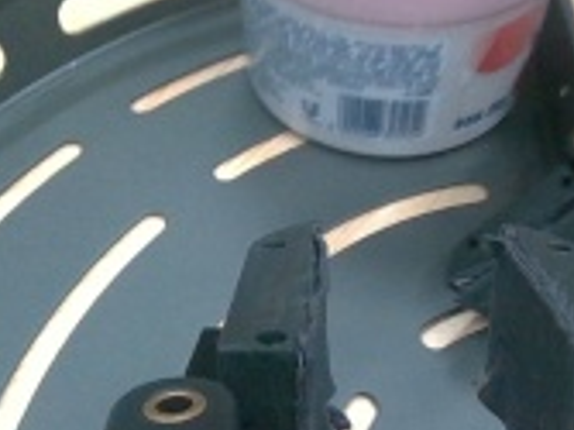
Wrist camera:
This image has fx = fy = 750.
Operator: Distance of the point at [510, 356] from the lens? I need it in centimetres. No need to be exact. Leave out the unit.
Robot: 9
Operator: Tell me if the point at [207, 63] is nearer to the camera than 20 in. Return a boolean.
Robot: True
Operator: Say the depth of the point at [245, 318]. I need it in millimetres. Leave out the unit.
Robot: 82
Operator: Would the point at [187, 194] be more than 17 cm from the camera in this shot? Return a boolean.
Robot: True
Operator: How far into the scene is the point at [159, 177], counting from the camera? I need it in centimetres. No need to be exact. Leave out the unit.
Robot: 23
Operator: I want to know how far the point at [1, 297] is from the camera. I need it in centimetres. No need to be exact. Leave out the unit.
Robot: 21
